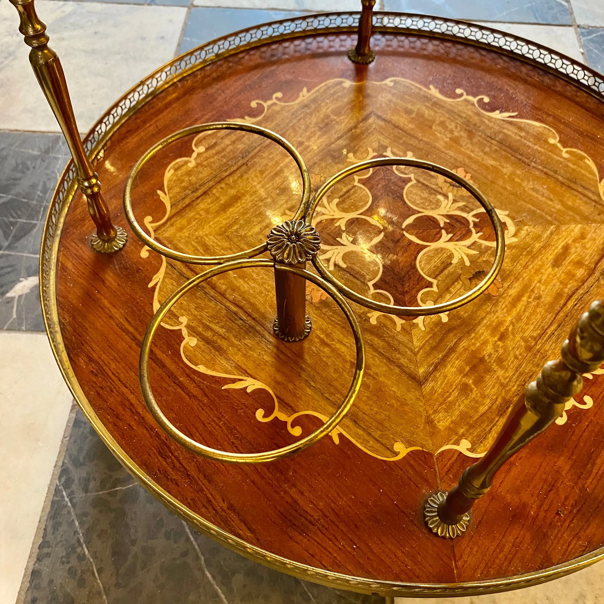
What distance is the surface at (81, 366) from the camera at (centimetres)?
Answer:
48.6 cm
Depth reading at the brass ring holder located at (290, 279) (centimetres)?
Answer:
45.7 cm
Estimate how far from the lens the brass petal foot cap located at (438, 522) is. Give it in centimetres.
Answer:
44.9 cm
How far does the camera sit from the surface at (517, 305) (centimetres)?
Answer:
50.2 cm
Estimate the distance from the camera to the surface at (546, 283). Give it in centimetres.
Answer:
50.7 cm
